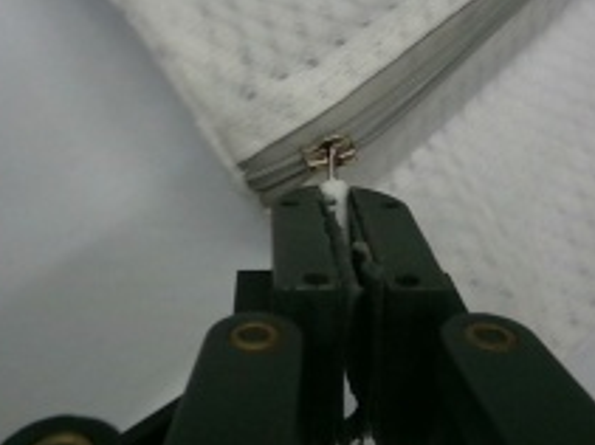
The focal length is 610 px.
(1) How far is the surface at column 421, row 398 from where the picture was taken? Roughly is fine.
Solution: Somewhere near 80 millimetres.
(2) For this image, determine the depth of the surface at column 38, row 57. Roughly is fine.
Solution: It's roughly 139 millimetres from the lens.
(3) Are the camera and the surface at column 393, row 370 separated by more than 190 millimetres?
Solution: no
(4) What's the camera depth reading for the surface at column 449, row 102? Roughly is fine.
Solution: Estimated at 153 millimetres.
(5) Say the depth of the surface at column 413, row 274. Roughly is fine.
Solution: I'd say 82 millimetres.
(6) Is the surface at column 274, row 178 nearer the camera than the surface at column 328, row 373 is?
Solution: no
